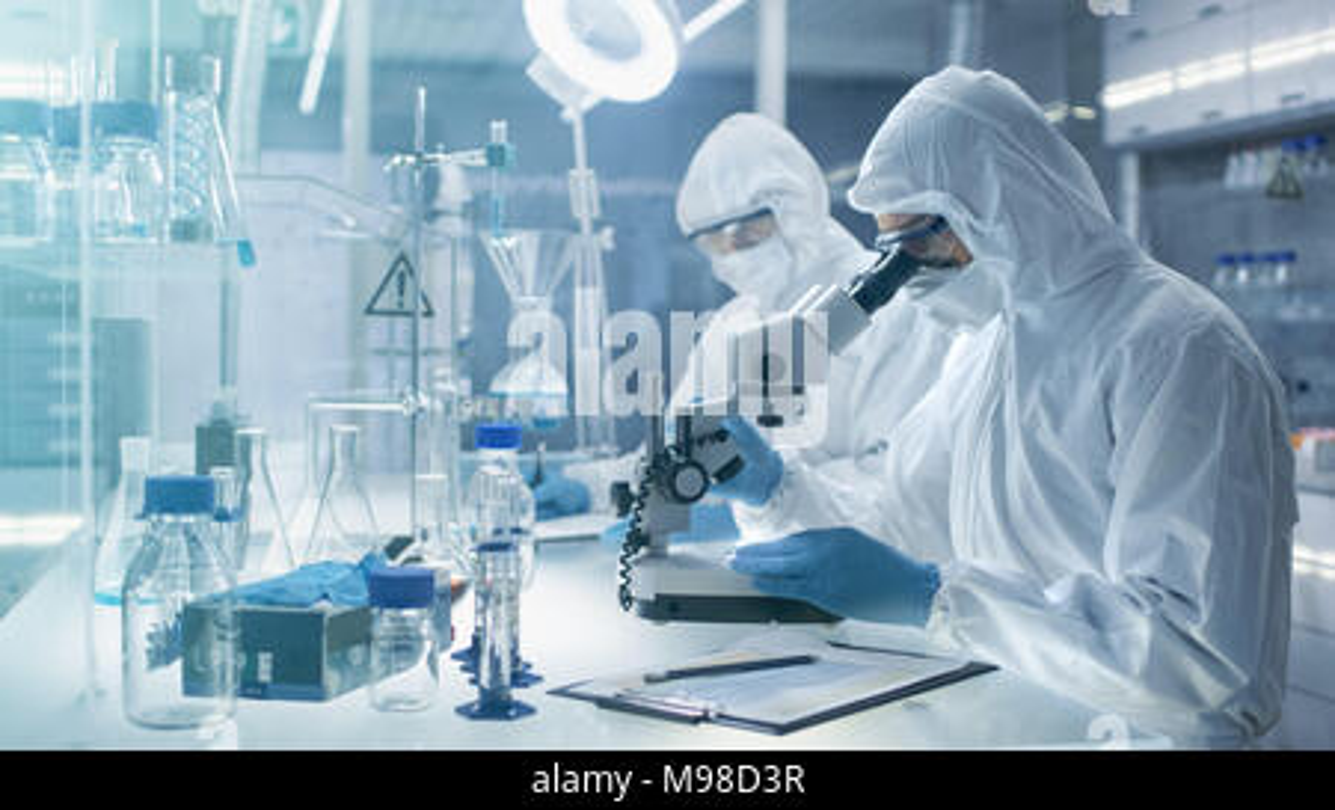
Q: In the real world, how long is the glass flask @ column 179, row 612?
A: around 20 cm
Q: Need to know how long the erlenmeyer flask @ column 117, row 559 is before moving on.
A: around 24 cm
Q: To pick up the glass flask @ column 179, row 612, how wide is it across?
A: around 9 cm
Q: How far does the metal clamp stand lie from the point of view of this shot?
A: around 199 cm
Q: Between the blue latex glove @ column 844, row 574 and the glass flask @ column 179, row 612, what's the distance?
A: around 55 cm
Q: Give me the depth of the blue latex glove @ column 844, row 574.
A: around 159 cm
